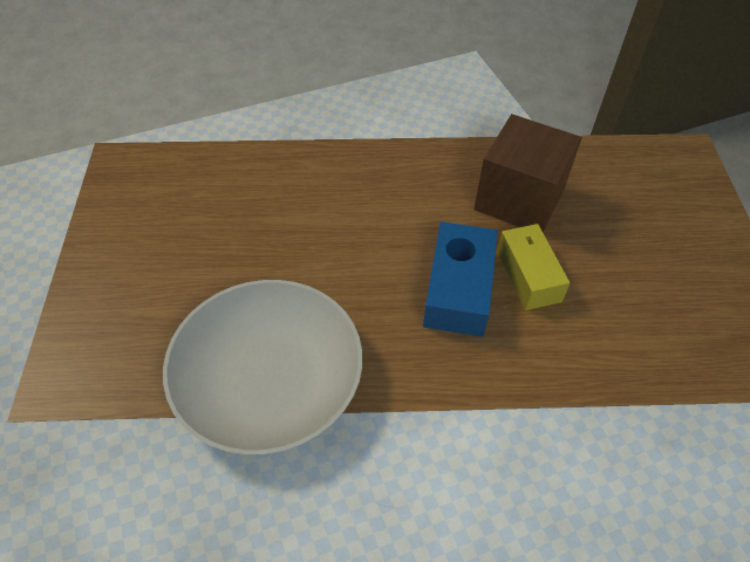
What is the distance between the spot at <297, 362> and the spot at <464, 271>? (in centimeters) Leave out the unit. 15
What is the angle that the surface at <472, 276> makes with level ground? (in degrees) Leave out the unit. 0
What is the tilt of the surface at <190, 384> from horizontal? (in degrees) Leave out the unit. 39
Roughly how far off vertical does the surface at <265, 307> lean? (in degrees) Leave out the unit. 51
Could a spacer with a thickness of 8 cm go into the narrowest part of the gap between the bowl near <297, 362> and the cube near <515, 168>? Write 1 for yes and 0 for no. 1
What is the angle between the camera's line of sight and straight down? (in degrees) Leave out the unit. 36
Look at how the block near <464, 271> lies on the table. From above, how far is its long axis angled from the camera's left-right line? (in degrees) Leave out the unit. 79
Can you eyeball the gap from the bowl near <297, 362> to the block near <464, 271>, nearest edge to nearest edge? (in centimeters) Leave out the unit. 6
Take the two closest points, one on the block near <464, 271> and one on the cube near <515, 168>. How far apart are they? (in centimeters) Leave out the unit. 4
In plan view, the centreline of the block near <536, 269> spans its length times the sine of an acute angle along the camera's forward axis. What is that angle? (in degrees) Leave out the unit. 75
